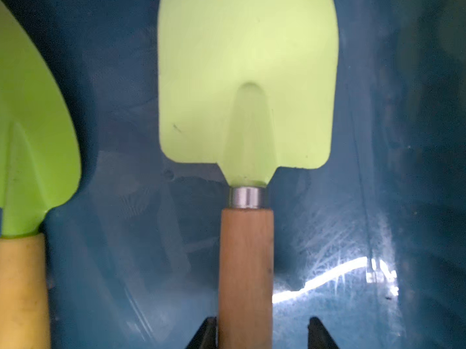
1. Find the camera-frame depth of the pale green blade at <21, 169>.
10.1 cm
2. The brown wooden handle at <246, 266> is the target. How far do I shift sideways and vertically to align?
0.8 cm left / 2.3 cm up
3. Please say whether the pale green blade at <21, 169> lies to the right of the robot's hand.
No
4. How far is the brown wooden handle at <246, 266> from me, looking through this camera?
8.5 cm
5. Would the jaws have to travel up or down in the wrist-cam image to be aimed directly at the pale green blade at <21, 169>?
Up
